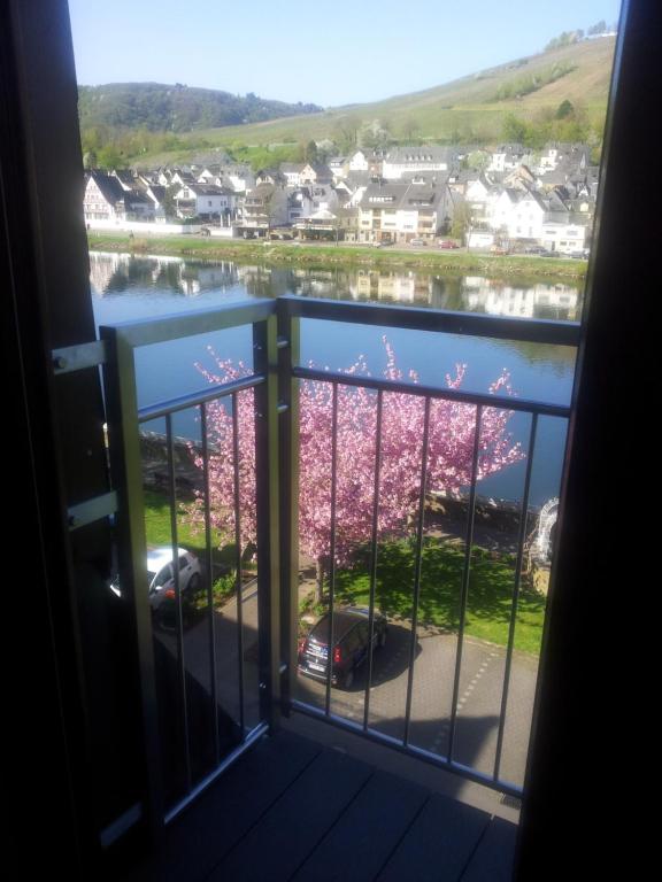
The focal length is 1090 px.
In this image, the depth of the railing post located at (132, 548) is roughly 2.1 metres.
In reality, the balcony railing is 1.2 metres wide.
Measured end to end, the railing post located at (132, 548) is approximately 1.0 metres.
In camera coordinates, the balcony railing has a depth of 2.6 metres.
